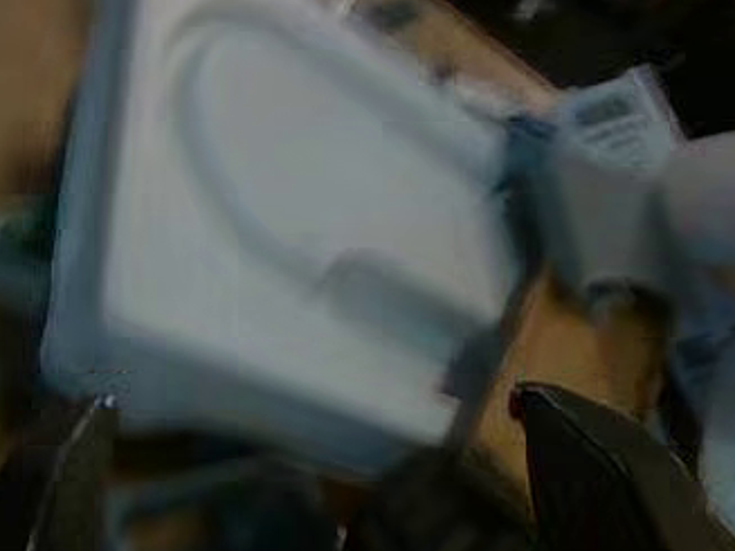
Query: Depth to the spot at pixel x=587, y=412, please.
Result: Roughly 10 centimeters.
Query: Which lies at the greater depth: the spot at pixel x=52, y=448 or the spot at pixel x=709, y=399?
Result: The spot at pixel x=709, y=399 is further away.
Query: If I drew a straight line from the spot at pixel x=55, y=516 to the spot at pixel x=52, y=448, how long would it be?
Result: Somewhere around 1 centimeter.
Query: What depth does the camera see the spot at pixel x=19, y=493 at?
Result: That's 8 centimeters.
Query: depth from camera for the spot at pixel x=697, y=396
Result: Somewhere near 31 centimeters.
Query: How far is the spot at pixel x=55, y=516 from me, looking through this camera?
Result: Estimated at 8 centimeters.
